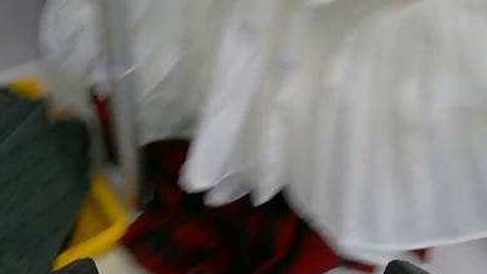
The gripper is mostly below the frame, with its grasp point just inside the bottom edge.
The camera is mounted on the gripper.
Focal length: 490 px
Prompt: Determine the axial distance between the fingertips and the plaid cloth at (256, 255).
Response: 20.0 centimeters.

